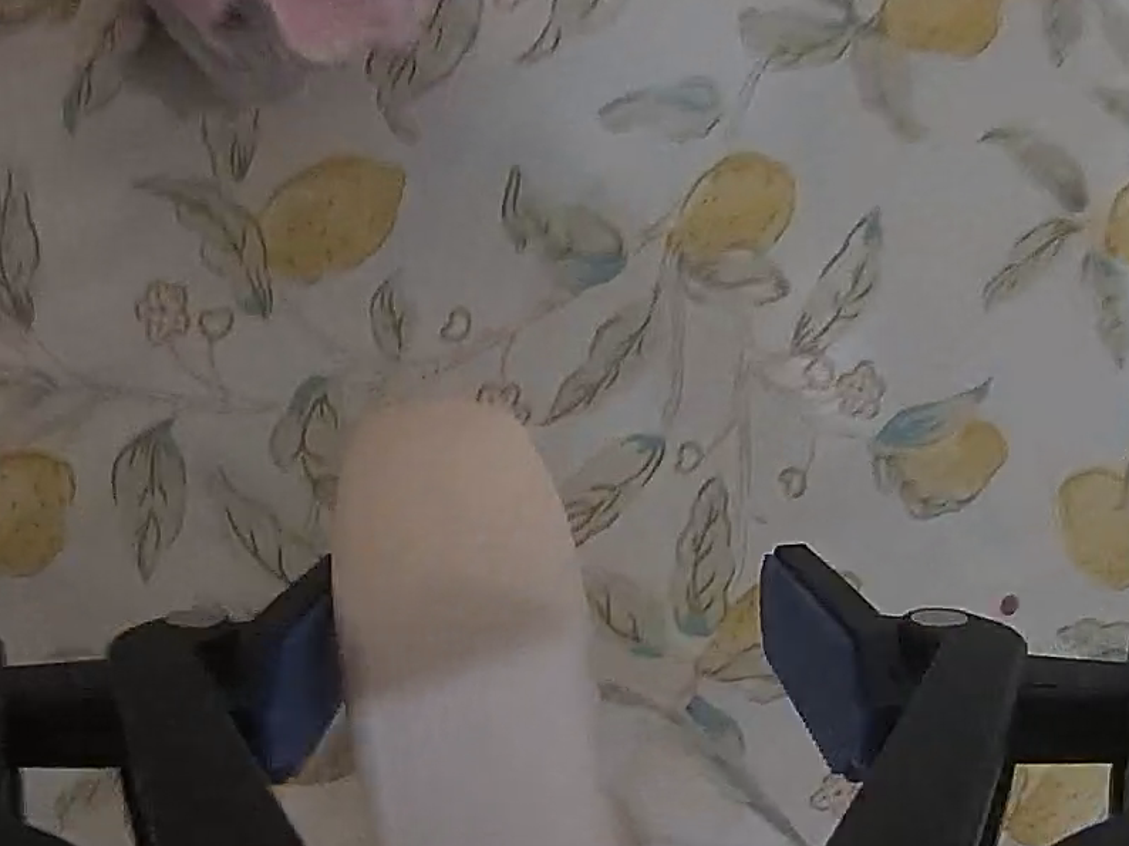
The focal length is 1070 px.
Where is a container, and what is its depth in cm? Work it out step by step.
Location: (459, 599)
Edges: (345, 667), (589, 621)
Size in pixels = √((589 - 345)² + (667 - 621)²) = 248 px
Physical size ≈ 2.8 cm
Distance from the camera = focal length × physical size / size in pixels = 1070 × 2.8 / 248 = 12.1 cm
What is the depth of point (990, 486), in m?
0.284
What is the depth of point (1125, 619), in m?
0.289
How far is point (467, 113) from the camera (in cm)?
26.6
